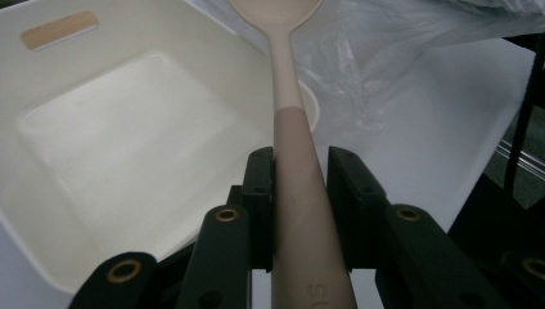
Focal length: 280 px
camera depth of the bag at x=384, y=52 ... 406mm
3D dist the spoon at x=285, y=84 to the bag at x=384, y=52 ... 350mm
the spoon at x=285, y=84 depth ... 118mm
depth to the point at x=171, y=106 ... 320mm
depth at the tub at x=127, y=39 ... 334mm
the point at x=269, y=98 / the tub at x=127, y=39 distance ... 204mm
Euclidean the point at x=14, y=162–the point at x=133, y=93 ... 139mm
